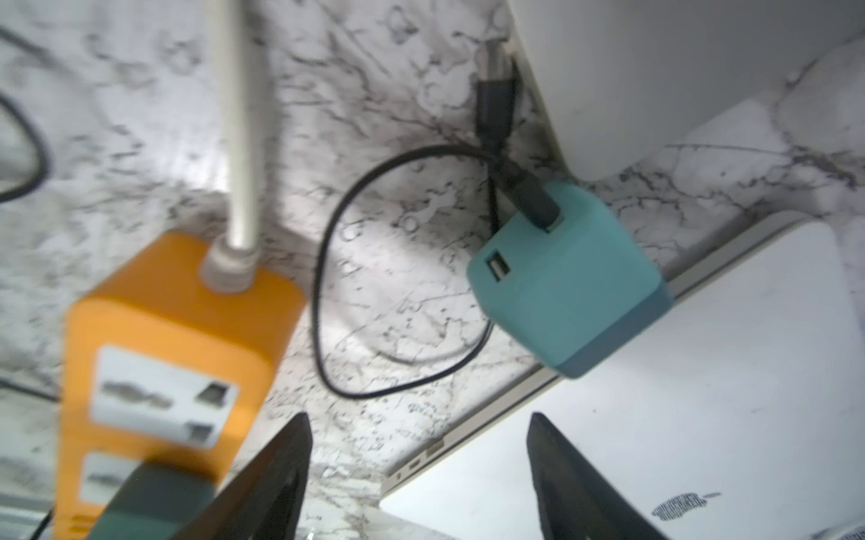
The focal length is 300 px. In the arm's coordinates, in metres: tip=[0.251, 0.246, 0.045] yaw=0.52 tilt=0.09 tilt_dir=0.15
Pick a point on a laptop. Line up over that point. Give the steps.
Laptop: at (702, 397)
Spot straight below the gripper: (417, 349)
Offset right in the image ≈ 0.127 m
Offset up in the image ≈ -0.024 m
Image right, in the arm's axes = (cos(yaw), sin(yaw)) = (cos(0.52), sin(0.52)) = (0.868, 0.497)
Image up, in the arm's axes = (-sin(yaw), cos(yaw)) = (-0.497, 0.868)
Move = offset right × image right + offset up × image up = 0.127 × (0.868, 0.497) + (-0.024) × (-0.497, 0.868) = (0.122, 0.042) m
Goal = tip + move = (0.251, 0.246) + (0.122, 0.042) = (0.373, 0.288) m
Distance to move = √(0.122² + 0.042²) = 0.129 m
Lined up to begin with (within 0.02 m)? 0.129 ≥ 0.02, so no
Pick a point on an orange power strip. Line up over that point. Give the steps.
Orange power strip: at (173, 303)
Spot straight below the gripper: (417, 349)
Offset right in the image ≈ -0.063 m
Offset up in the image ≈ 0.044 m
Image right, in the arm's axes = (cos(yaw), sin(yaw)) = (cos(0.52), sin(0.52)) = (0.868, 0.497)
Image up, in the arm's axes = (-sin(yaw), cos(yaw)) = (-0.497, 0.868)
Move = offset right × image right + offset up × image up = -0.063 × (0.868, 0.497) + 0.044 × (-0.497, 0.868) = (-0.077, 0.007) m
Goal = tip + move = (0.251, 0.246) + (-0.077, 0.007) = (0.174, 0.253) m
Distance to move = √((-0.077)² + 0.007²) = 0.077 m
Lined up to begin with (within 0.02 m)? 0.077 ≥ 0.02, so no
